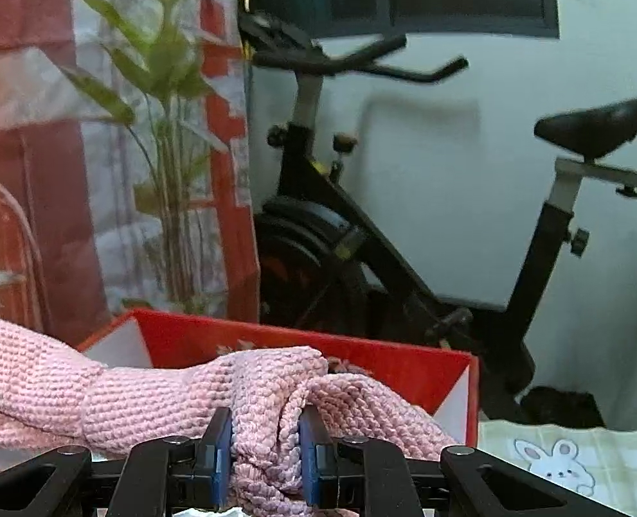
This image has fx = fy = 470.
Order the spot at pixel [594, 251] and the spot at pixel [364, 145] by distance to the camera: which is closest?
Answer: spot at pixel [594, 251]
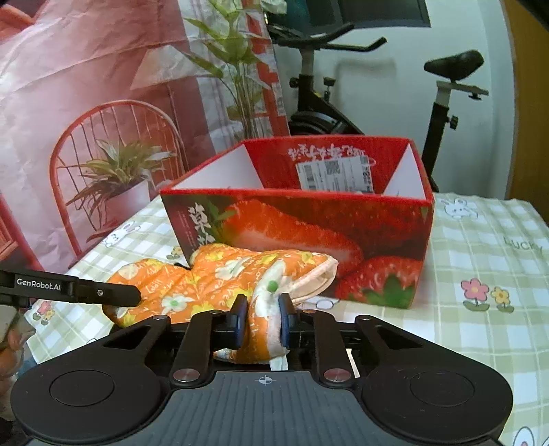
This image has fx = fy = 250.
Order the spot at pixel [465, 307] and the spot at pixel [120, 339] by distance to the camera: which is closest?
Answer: spot at pixel [120, 339]
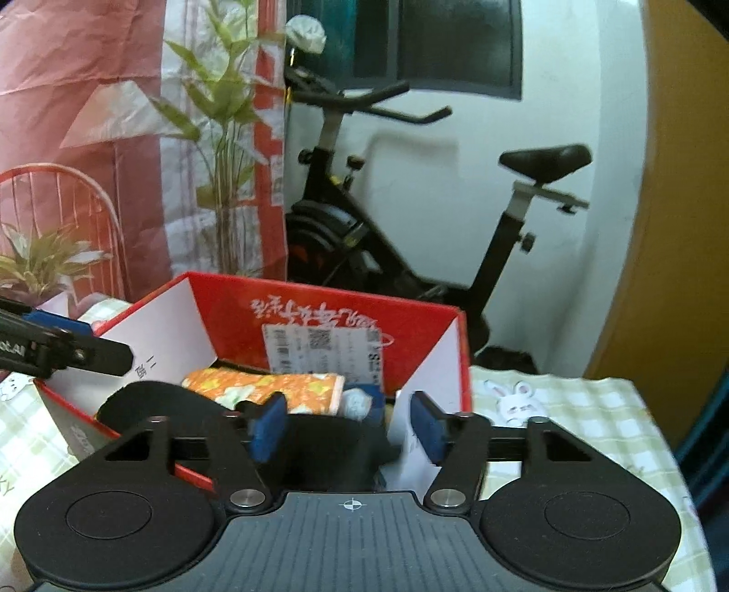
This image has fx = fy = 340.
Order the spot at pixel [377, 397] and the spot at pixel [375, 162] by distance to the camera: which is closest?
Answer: spot at pixel [377, 397]
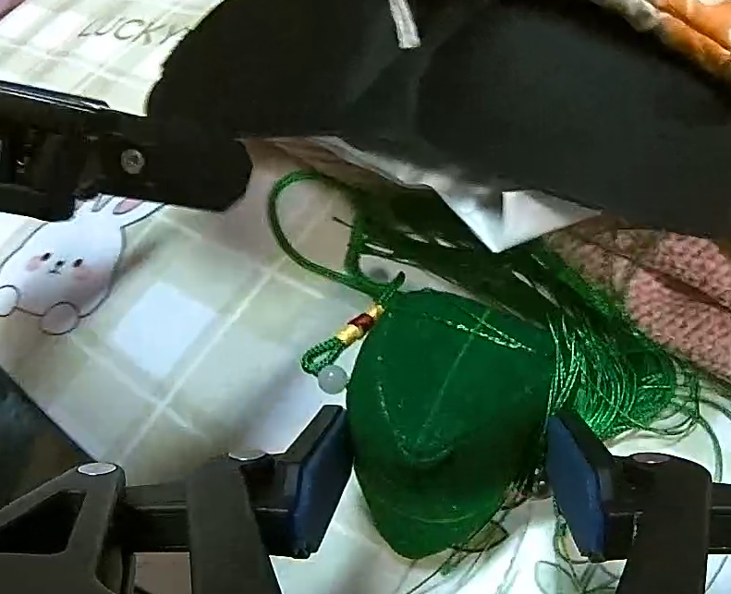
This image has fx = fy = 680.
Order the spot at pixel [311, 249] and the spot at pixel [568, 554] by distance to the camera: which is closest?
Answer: spot at pixel [568, 554]
